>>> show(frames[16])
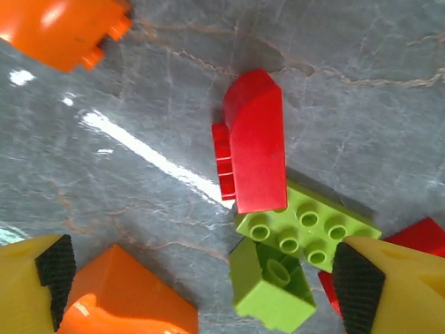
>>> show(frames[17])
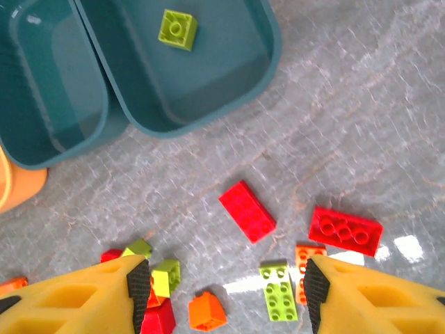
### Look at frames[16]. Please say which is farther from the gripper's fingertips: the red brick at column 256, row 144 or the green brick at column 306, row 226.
The green brick.

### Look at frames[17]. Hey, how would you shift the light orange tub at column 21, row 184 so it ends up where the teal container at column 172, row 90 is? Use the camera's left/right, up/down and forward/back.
194 millimeters right, then 112 millimeters up, then 19 millimeters back.

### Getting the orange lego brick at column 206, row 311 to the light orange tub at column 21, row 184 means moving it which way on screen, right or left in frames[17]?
Left.

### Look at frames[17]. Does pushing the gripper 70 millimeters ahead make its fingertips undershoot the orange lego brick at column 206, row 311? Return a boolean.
True

